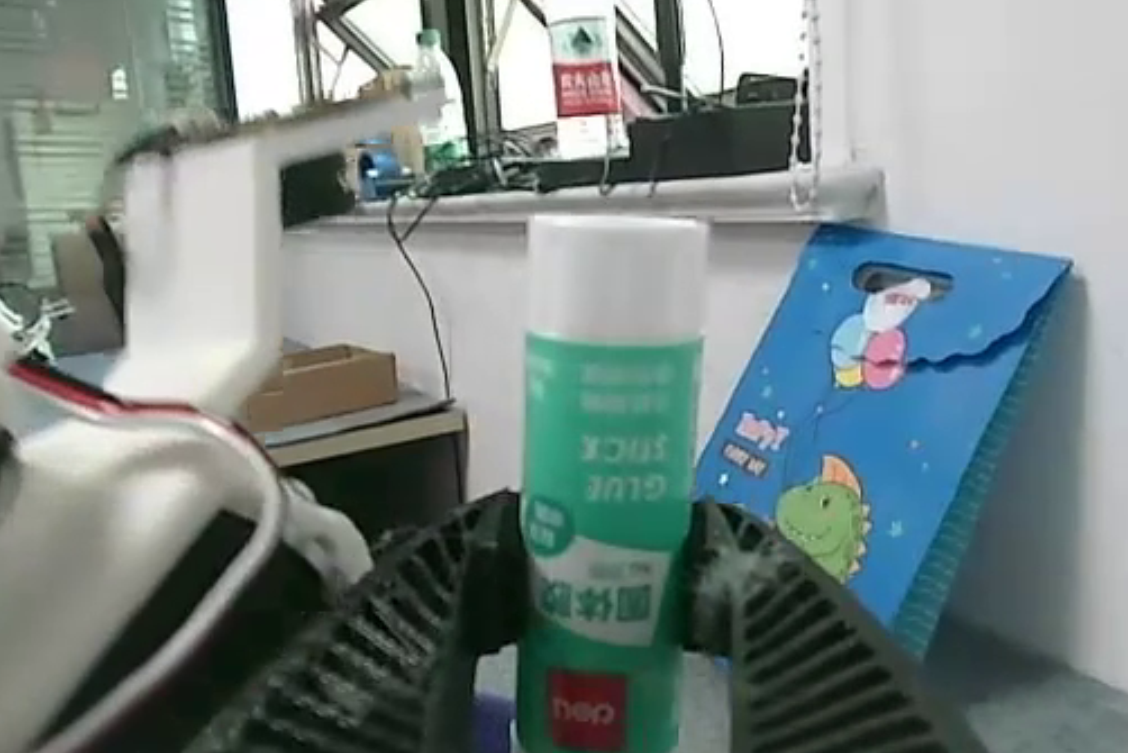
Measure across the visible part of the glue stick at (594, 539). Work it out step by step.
True size: about 1.9 cm
Edge pixels: (524, 537), (683, 543)
Size in pixels = sqrt((683 - 524)^2 + (543 - 537)^2) = 159 px
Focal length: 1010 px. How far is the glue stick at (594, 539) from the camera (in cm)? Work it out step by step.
Distance from the camera = focal length * true size / size in pixels = 1010 * 1.9 / 159 = 12.1 cm
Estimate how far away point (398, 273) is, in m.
1.35
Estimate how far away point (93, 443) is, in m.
0.12
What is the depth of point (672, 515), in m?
0.12
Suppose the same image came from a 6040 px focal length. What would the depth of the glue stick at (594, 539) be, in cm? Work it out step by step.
Distance from the camera = focal length * true size / size in pixels = 6040 * 1.9 / 159 = 72.2 cm
